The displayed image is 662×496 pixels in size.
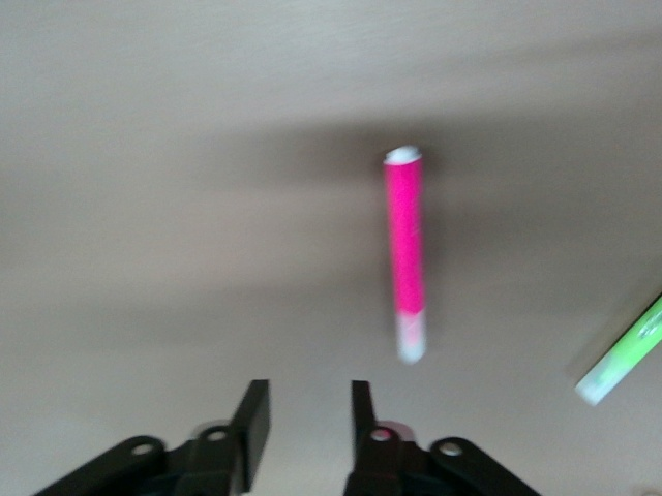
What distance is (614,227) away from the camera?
22.2cm

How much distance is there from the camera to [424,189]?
0.715 ft

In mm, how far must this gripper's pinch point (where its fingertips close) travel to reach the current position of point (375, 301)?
98

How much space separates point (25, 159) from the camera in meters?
0.220

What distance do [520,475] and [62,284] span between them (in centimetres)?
35.9

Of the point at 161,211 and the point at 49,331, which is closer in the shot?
the point at 161,211

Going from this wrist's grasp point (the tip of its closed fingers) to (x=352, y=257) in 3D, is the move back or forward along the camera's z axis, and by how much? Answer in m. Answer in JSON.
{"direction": "forward", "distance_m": 0.073}

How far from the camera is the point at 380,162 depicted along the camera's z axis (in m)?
0.213

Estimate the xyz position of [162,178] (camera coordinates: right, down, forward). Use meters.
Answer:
(-0.095, -0.041, 0.221)

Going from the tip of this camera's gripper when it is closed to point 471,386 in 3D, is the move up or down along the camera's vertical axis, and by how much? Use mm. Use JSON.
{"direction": "down", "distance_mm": 31}

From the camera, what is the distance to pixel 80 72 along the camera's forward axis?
0.200m

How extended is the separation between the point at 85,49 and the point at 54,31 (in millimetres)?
15

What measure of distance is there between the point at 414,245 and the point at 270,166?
0.090 metres

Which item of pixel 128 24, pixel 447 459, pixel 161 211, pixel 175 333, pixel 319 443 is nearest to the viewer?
pixel 447 459

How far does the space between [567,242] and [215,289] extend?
8.30 inches

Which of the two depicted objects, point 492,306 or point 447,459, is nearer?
point 447,459

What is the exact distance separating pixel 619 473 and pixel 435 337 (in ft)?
0.643

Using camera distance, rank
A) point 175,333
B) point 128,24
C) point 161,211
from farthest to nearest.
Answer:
point 175,333 → point 161,211 → point 128,24

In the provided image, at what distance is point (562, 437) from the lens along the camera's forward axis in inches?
11.48

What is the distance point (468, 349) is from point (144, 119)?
0.775 ft

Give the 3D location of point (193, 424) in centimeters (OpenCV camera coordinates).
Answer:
(-10.6, 13.0, 30.2)

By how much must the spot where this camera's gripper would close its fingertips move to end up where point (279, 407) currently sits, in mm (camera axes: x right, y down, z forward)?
(-29, 51, 127)

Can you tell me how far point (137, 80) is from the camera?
20.0cm

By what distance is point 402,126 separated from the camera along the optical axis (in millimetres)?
204

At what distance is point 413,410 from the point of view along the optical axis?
0.287 m

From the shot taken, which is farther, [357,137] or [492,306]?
[492,306]

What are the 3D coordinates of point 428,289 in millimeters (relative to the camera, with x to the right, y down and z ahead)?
(58, 23, 244)
